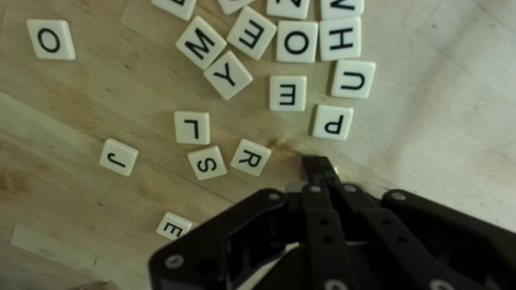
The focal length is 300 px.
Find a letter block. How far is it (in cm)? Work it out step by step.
Position in the image: (251, 156)
Endpoints: (235, 151), (265, 163)
Size in the image = sqrt((265 - 235)^2 + (163 - 151)^2) = 32 px
Physical size ≈ 1.9 cm
Distance = focal length * physical size / size in the image = 300 * 1.9 / 32 = 17.8 cm
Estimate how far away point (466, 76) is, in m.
0.148
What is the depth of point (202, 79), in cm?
15.5
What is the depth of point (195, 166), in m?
0.174
